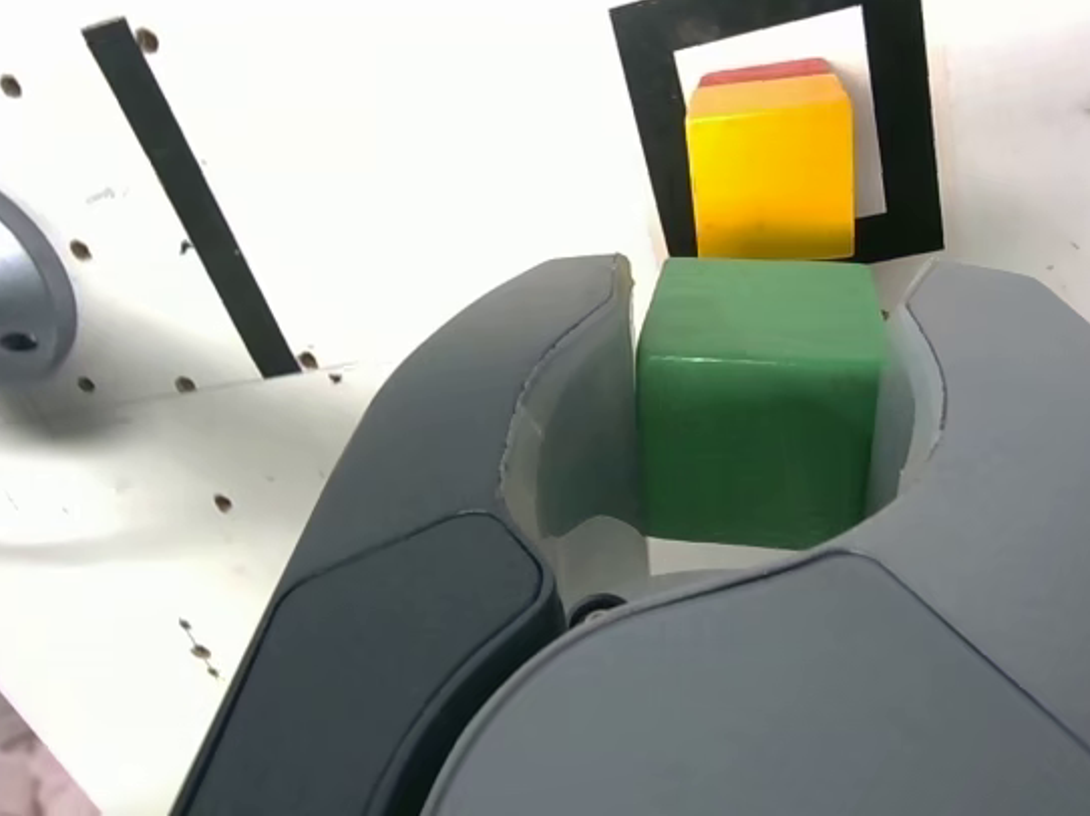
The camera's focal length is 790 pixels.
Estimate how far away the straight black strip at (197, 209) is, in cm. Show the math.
Actual span ≈ 14.8 cm
Opposite edges: (102, 24), (281, 373)
Span in the image = √((281 - 102)² + (373 - 24)²) = 392 px
Distance from the camera = focal length × actual span / span in the image = 790 × 14.8 / 392 = 29.8 cm
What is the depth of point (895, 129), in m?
0.263
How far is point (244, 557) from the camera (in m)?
0.398
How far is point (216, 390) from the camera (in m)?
0.352
